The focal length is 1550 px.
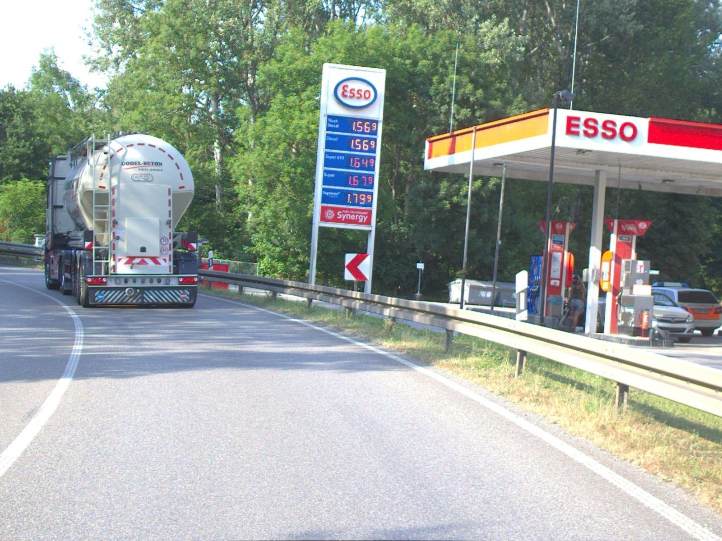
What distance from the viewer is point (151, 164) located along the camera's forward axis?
33243 millimetres

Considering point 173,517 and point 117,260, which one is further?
point 117,260

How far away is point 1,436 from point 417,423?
11.8 ft

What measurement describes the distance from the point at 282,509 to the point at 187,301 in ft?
80.5

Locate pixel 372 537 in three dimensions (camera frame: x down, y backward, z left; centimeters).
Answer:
(139, -808, -6)

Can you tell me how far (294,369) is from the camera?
18.5 m

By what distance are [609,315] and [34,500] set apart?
1382 inches

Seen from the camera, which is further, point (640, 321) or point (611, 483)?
point (640, 321)

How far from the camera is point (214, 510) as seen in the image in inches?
348

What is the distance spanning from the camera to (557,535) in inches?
322

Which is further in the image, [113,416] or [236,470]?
[113,416]

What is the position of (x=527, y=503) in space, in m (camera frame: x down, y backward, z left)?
(1.39, -9.30, -1.00)

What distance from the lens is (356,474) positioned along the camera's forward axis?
10291 millimetres

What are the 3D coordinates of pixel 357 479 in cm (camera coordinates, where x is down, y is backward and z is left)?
(135, -1003, 2)

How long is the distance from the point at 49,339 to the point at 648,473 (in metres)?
14.6

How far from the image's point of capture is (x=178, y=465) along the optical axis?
10629 millimetres

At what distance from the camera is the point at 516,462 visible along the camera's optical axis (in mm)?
10968

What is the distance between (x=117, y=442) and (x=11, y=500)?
99.4 inches

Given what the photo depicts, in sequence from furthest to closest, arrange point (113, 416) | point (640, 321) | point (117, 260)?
point (640, 321), point (117, 260), point (113, 416)

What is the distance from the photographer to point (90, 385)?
1631 cm

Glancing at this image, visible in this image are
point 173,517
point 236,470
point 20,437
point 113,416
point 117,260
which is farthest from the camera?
point 117,260

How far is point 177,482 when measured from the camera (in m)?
9.91

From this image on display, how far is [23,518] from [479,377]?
9364 millimetres
